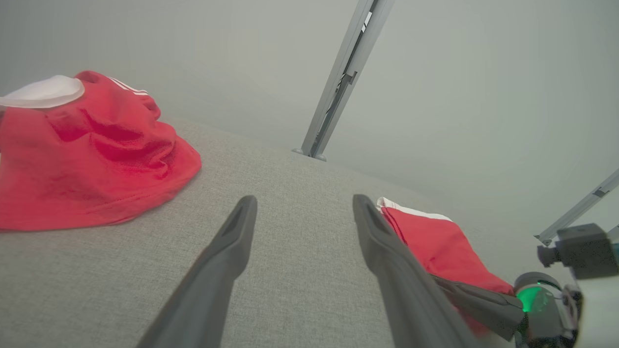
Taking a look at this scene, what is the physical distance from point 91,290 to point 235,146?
0.271 meters

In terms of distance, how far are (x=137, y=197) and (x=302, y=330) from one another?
0.187 m

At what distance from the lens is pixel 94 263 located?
0.573 ft

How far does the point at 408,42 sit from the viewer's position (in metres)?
0.613

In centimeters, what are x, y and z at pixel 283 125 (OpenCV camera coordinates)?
(-7.7, -14.3, 71.9)

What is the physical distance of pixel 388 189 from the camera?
46.4 cm

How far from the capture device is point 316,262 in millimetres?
247

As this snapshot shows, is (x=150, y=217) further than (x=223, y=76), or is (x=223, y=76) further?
(x=223, y=76)

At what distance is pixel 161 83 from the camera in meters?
0.654

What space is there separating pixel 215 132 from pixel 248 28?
0.320 m

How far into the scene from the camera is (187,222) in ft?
0.763

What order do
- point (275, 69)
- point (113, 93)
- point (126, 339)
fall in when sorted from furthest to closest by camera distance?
point (275, 69) > point (113, 93) > point (126, 339)

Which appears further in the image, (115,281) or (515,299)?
(515,299)

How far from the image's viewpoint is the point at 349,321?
20.9 cm

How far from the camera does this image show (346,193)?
0.384 m

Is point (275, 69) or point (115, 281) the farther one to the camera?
point (275, 69)

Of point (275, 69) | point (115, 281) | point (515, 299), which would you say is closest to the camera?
point (115, 281)

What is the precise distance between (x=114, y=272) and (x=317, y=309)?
0.165 m

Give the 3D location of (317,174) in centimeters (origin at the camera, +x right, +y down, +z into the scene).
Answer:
(1.3, 0.2, 40.7)

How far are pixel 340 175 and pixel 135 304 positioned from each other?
340 mm

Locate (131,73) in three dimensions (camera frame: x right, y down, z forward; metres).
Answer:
(-0.473, -0.269, 0.638)

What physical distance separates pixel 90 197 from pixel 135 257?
0.218ft

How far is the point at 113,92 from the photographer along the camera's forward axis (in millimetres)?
284
